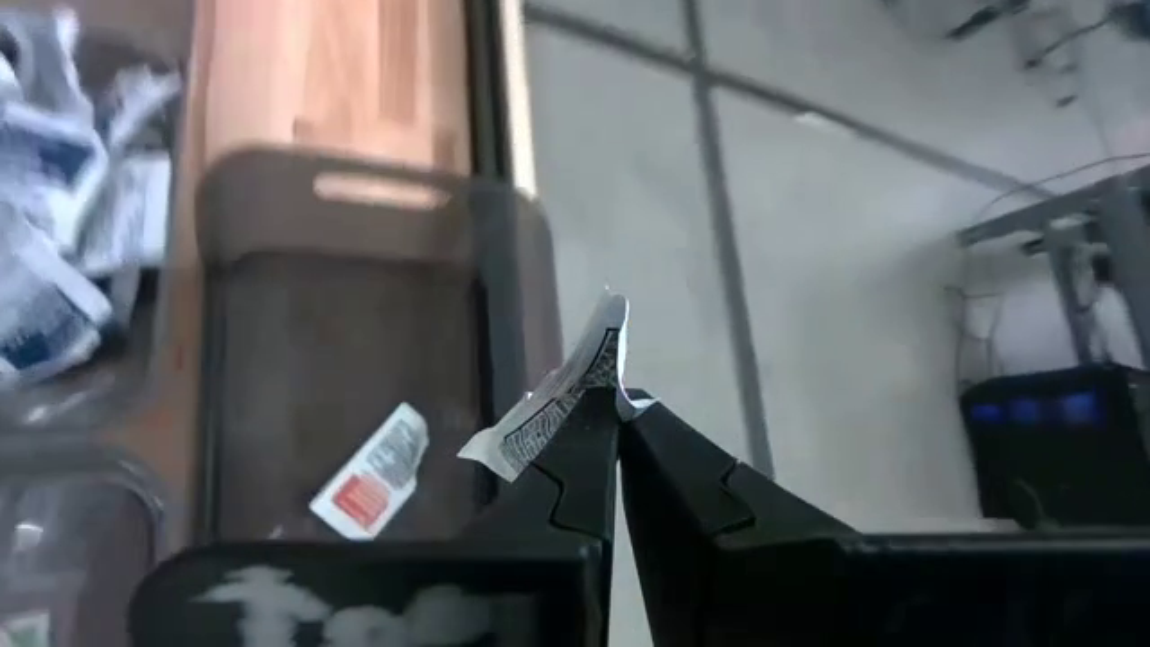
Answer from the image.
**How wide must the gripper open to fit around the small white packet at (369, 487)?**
3.3 cm.

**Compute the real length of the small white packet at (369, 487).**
6.1 cm.

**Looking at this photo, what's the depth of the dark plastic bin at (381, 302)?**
30.0 cm.

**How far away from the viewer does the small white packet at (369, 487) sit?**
27.5 cm.

